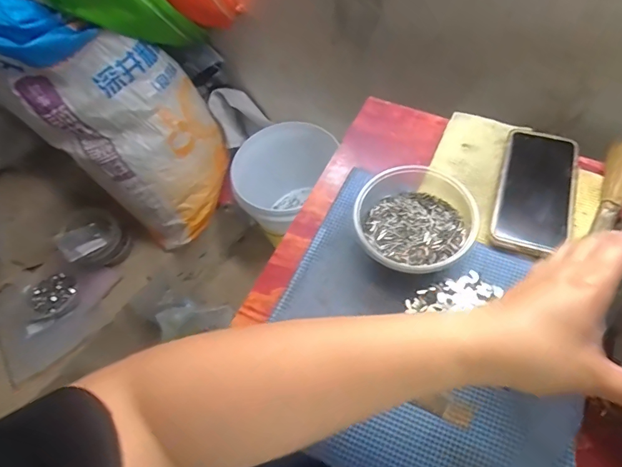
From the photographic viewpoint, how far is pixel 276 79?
3.317 ft

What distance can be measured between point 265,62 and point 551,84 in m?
0.642

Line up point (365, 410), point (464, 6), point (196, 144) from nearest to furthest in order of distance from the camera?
point (365, 410) < point (464, 6) < point (196, 144)

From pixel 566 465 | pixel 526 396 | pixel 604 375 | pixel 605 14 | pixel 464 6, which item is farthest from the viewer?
pixel 464 6

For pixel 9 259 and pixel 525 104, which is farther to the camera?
pixel 9 259

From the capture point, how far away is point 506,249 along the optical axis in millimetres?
400

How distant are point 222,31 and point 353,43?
1.332 ft

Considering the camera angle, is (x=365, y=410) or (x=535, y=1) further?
(x=535, y=1)

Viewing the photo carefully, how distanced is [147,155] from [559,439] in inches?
34.80

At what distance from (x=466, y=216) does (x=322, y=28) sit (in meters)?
0.600

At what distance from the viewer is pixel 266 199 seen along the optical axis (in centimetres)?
121.3

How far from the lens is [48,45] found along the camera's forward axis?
79.5 cm

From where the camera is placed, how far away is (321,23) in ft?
2.694

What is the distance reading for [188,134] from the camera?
0.972 meters

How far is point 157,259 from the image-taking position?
107.7 centimetres

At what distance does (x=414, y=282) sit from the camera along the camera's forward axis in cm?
40.4

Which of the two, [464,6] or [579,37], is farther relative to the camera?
[464,6]

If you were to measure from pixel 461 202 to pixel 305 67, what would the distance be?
64.3 cm

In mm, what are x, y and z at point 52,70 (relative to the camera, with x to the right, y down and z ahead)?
(-475, -304, 834)

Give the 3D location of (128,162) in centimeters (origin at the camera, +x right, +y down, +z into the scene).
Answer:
(-37.5, -14.8, 92.2)

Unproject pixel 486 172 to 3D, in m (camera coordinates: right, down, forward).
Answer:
(0.198, -0.069, 0.453)

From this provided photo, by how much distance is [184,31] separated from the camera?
960 millimetres

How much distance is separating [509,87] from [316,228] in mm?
425
